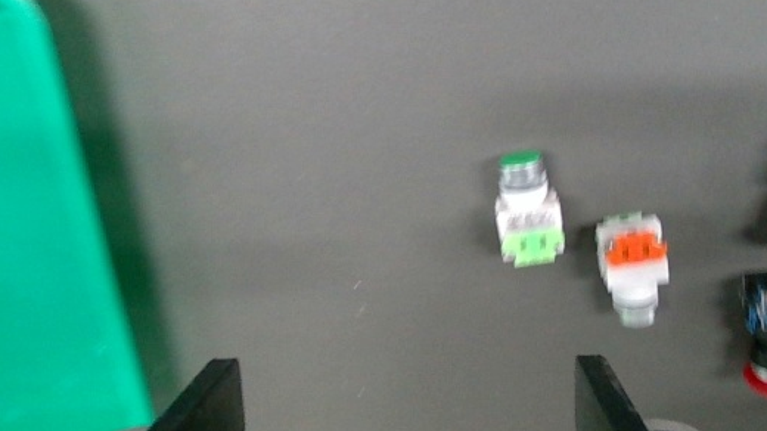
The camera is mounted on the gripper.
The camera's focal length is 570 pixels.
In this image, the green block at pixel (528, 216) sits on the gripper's right.
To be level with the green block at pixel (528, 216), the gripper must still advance 17 centimeters.
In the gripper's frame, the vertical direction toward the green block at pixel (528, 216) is up.
